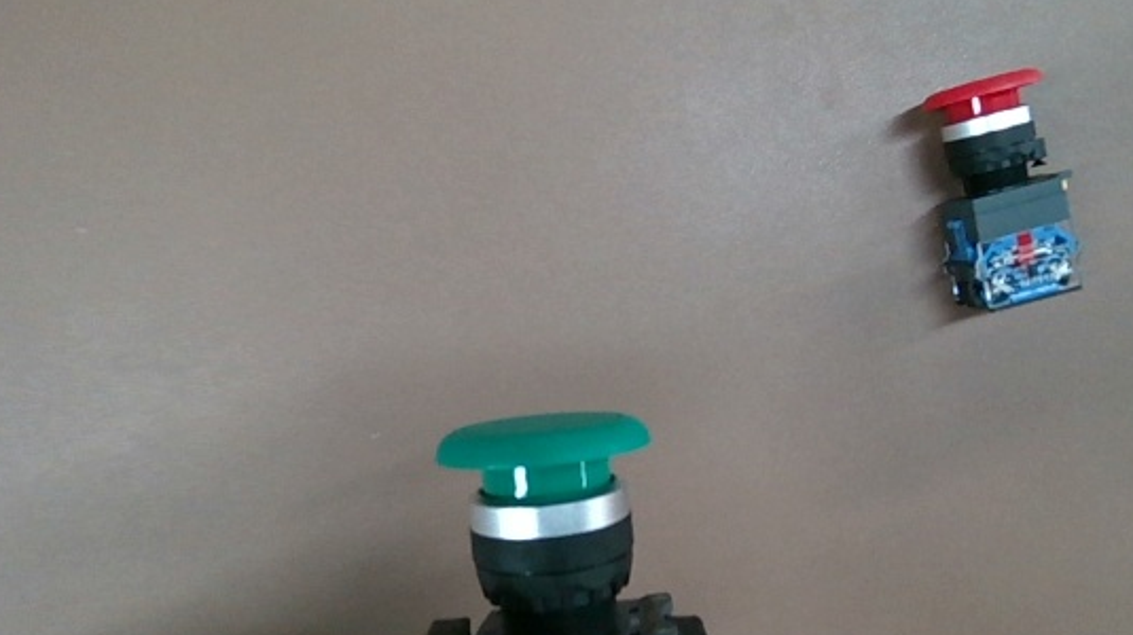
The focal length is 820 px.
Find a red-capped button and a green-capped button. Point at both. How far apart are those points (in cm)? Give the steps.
Red-capped button: at (983, 96), depth: about 27.0 cm
Green-capped button: at (551, 456), depth: about 13.8 cm
Offset in the image plane: about 16.8 cm
Depth offset = 27.0 - 13.8 = 13.2 cm
Straight-line distance = sqrt(offset in the image plane^2 + depth offset^2) = sqrt(16.8^2 + 13.2^2) = 21.4 cm
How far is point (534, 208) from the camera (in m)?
0.30
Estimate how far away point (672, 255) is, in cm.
30.1
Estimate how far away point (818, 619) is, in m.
0.32
